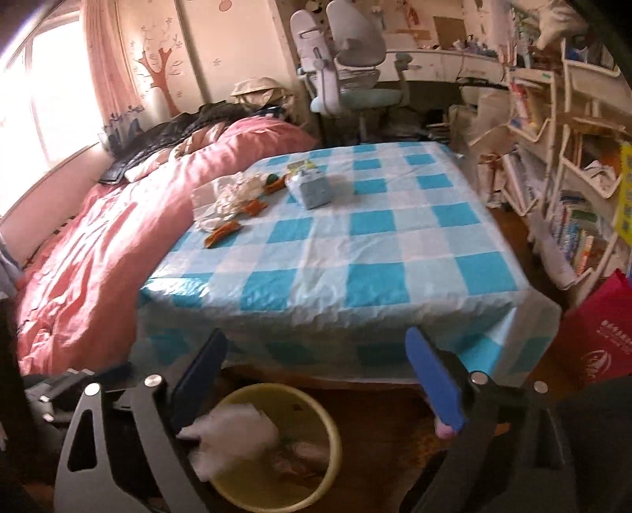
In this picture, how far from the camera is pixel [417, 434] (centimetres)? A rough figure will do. About 36 centimetres from the camera.
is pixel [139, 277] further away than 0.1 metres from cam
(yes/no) Yes.
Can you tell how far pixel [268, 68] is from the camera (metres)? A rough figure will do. Roughly 1.05 metres.
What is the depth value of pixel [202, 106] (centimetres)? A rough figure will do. I'd say 114 centimetres.
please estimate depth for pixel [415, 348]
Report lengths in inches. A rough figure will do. It's about 4 inches away.
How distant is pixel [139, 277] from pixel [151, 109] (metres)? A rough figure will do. Around 1.80 metres, point to point.
